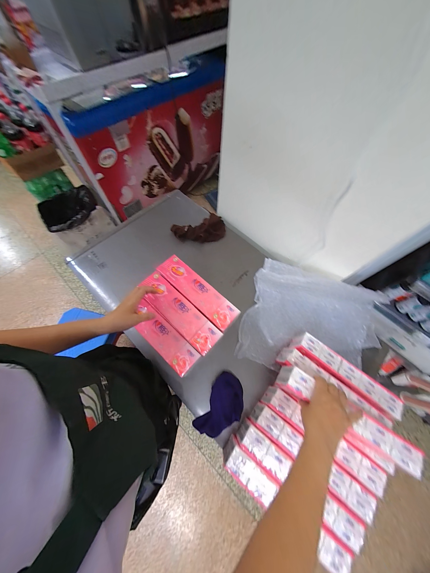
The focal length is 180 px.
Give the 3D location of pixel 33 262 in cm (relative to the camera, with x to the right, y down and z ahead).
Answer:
(-160.7, -21.0, 162.3)

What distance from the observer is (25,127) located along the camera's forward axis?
42.21 inches

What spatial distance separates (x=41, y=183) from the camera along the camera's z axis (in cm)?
127.3

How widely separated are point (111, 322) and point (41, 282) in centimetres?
169.9

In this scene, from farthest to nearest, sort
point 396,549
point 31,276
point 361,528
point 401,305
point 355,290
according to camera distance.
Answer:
point 31,276, point 396,549, point 401,305, point 355,290, point 361,528

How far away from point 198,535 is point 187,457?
12.74 inches

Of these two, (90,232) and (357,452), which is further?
(90,232)

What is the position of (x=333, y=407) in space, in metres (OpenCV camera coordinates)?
(0.221, 0.225, 0.342)

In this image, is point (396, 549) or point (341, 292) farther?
point (396, 549)

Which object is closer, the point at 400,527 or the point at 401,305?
the point at 401,305

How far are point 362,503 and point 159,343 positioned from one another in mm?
550

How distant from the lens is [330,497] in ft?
1.23

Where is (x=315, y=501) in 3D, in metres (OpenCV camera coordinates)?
(0.134, 0.287, 0.245)

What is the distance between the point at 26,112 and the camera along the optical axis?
42.01 inches

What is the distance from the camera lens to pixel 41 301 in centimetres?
146.7

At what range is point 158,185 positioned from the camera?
152.5 centimetres

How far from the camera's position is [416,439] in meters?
1.25

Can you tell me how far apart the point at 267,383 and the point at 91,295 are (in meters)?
1.51

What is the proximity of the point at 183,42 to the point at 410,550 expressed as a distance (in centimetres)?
307.0

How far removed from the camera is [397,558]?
96.2 cm

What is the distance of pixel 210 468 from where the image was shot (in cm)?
107.5

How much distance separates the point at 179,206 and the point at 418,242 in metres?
0.81

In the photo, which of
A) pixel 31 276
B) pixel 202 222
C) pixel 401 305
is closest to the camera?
pixel 202 222
